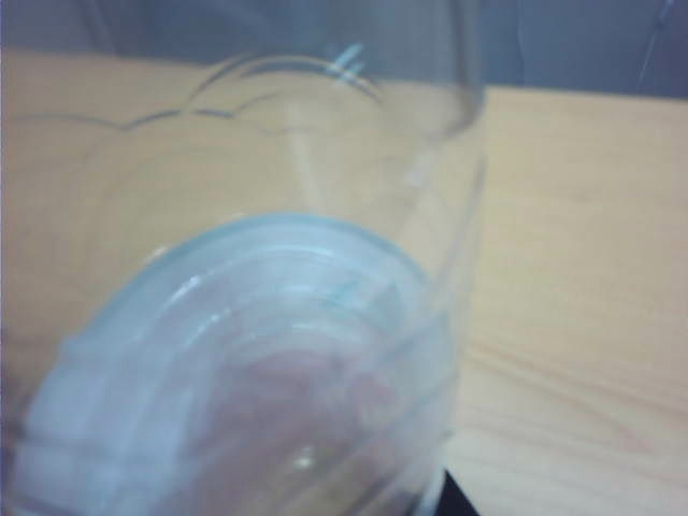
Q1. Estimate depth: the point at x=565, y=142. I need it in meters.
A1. 0.414 m

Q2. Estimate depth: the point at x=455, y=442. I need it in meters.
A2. 0.219 m

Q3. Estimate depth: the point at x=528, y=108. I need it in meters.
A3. 0.469 m

